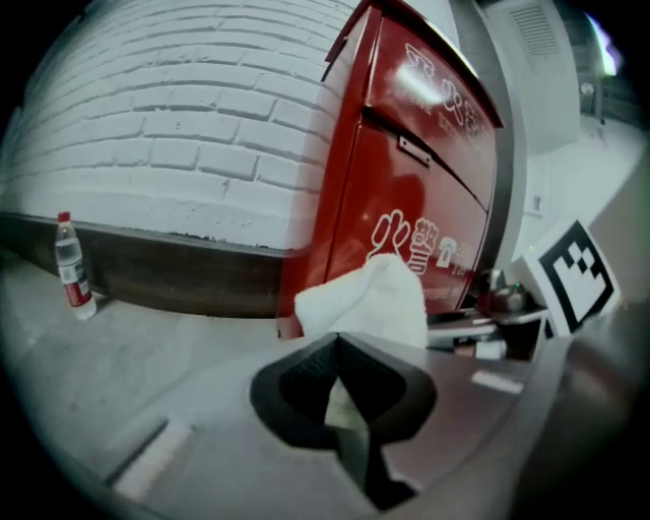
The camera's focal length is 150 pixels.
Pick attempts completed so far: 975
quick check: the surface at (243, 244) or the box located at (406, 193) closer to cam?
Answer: The box located at (406, 193).
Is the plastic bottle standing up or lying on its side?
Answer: The bottle is standing upright.
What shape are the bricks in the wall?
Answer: The bricks are rectangular.
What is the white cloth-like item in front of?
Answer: It is in front of the red metal cabinet or box with white drawings on it.
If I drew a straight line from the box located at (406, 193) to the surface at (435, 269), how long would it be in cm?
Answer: 12.0cm.
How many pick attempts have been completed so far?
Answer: 975 pick attempts
